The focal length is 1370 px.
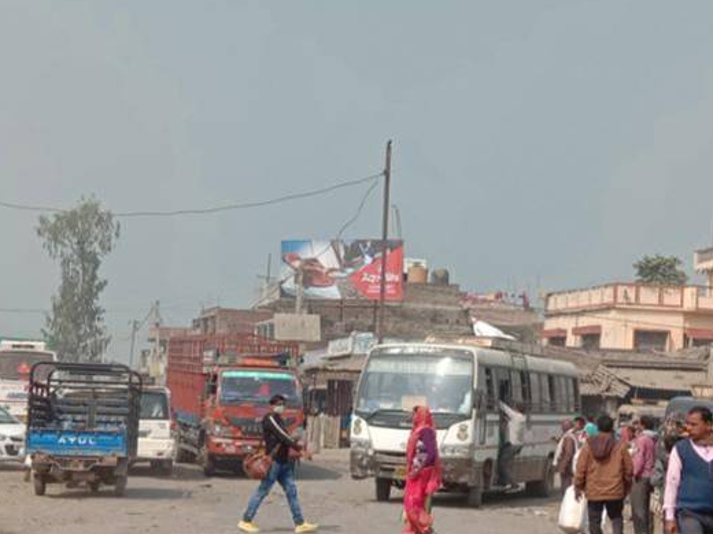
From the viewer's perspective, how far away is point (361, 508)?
22888 mm

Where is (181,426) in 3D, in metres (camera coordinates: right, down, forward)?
(-4.55, 4.17, 35.77)

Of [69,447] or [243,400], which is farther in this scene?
[243,400]

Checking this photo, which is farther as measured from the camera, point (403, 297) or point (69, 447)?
point (403, 297)

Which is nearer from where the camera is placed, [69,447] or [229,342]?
[69,447]

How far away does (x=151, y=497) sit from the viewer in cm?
2466

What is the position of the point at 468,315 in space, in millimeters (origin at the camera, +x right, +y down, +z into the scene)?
(5603, 2445, 68263)

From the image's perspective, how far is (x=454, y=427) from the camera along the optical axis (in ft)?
79.1

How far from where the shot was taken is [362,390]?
2544cm

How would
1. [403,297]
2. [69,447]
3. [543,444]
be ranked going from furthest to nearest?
1. [403,297]
2. [543,444]
3. [69,447]

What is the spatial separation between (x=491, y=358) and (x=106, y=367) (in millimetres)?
7136

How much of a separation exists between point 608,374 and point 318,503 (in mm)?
18000

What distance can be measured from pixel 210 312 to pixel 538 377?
4967cm

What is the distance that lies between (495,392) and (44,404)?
8.21 metres

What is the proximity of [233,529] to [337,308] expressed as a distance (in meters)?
49.3

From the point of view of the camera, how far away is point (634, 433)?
19.9 m

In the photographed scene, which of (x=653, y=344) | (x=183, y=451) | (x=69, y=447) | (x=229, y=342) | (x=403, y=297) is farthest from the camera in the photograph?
(x=403, y=297)

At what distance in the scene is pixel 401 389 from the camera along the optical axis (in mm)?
25042

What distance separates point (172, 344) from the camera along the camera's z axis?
1630 inches

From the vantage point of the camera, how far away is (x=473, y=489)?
24.6 m

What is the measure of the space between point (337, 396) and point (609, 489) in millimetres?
37385

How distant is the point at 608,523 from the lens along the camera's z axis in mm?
21903

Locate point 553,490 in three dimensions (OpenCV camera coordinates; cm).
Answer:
(440, 501, 3037)
